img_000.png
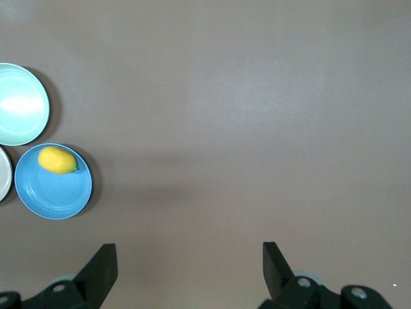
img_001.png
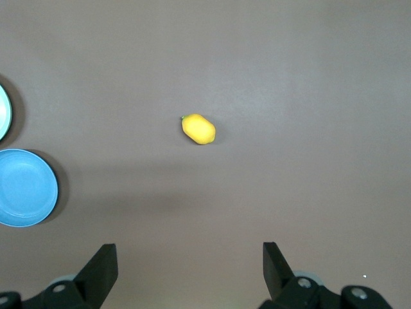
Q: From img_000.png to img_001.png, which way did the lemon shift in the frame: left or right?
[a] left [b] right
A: b
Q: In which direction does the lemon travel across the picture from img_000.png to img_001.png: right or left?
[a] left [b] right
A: b
